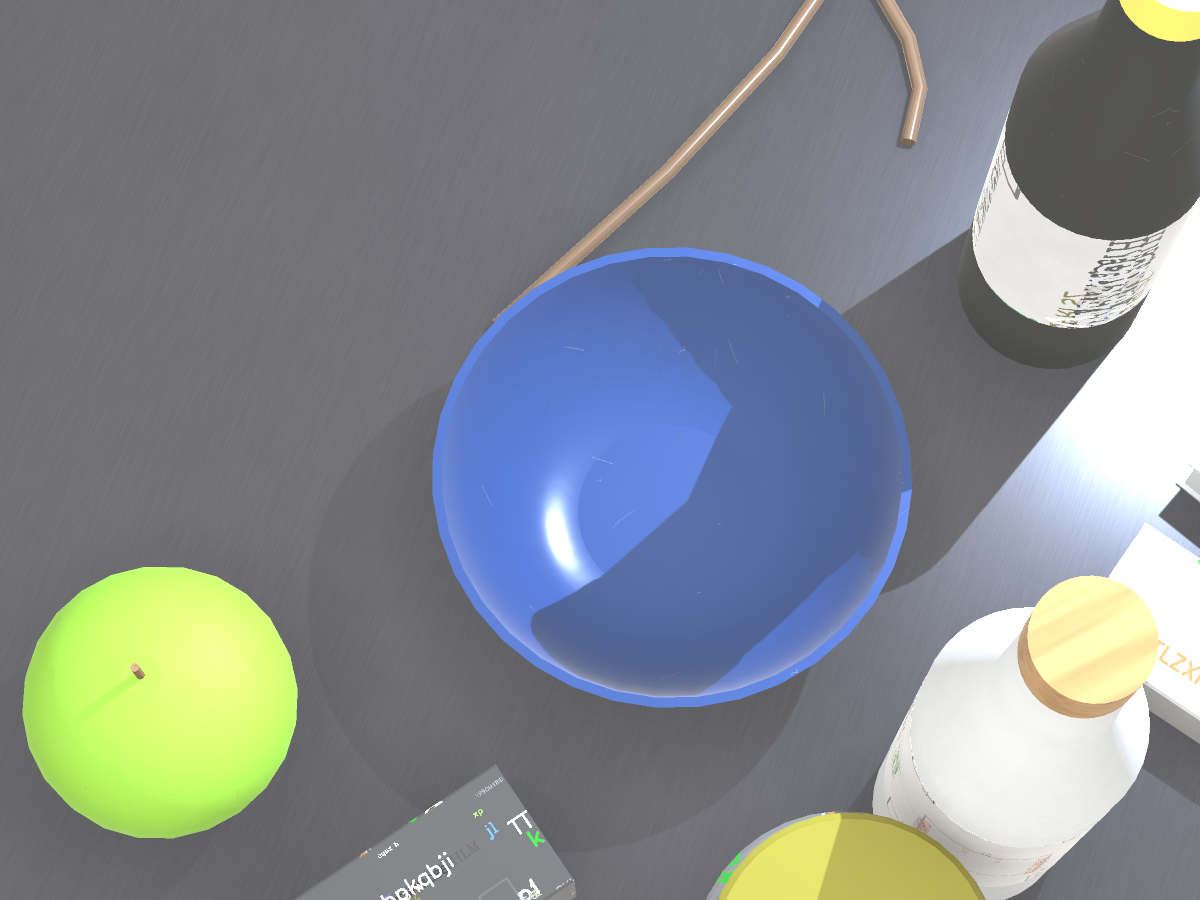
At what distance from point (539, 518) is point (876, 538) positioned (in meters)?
0.108

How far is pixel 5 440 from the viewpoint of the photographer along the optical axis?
89.1 centimetres

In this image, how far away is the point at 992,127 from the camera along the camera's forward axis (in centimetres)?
92.1

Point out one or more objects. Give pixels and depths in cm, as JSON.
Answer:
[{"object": "bowl", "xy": [672, 477], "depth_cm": 88.2}]

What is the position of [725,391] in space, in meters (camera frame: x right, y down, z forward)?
(0.040, -0.019, 0.886)

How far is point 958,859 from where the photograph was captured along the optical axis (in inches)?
30.61

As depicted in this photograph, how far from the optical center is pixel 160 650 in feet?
2.610

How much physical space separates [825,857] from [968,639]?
2.87 inches

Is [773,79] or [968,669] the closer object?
[968,669]

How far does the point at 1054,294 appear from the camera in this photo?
0.834m

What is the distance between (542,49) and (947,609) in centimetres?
23.2

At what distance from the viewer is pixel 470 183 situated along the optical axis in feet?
3.006

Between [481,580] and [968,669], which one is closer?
[968,669]

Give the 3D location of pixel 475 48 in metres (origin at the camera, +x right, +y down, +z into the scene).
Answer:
(-0.042, -0.135, 0.930)

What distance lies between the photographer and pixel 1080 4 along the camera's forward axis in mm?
934

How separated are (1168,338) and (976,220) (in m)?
0.087

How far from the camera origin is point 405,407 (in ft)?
2.933

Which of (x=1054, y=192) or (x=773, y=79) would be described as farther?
(x=773, y=79)
